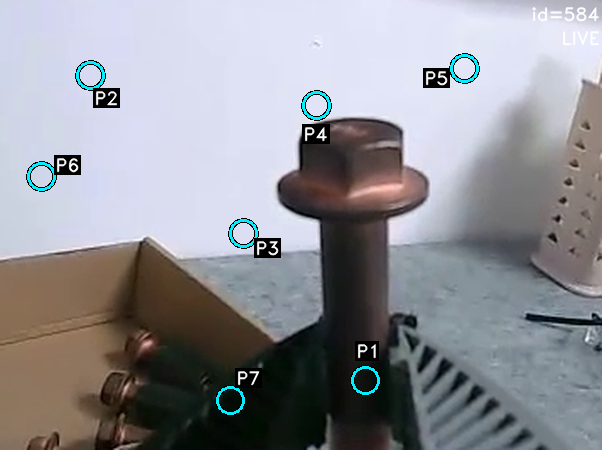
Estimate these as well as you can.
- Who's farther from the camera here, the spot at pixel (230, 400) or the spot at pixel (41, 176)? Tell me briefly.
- Probably the spot at pixel (41, 176).
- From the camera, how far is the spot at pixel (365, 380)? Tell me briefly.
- 11.6 centimeters.
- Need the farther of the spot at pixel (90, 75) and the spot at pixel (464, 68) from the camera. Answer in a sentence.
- The spot at pixel (464, 68) is farther.
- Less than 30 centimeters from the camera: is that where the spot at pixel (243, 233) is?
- No
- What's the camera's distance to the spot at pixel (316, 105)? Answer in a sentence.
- Its depth is about 54.0 centimeters.
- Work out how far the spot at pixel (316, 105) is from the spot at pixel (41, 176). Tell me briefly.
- 18.7 centimeters
